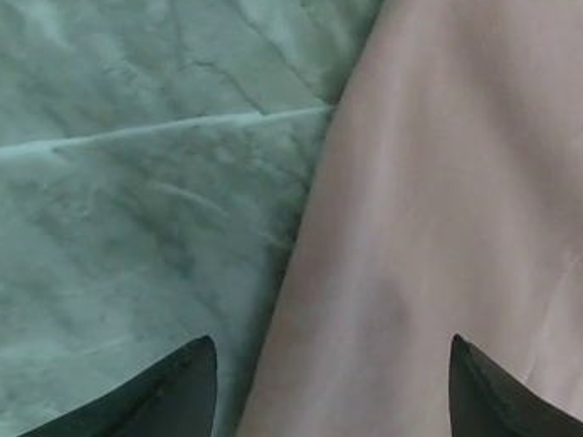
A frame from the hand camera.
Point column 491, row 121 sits 0.16 m from the camera.
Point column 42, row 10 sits 0.13 m from the camera.
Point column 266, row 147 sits 0.15 m from the camera.
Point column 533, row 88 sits 0.16 m from the camera.
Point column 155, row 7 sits 0.13 m from the camera.
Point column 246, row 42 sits 0.14 m from the camera.
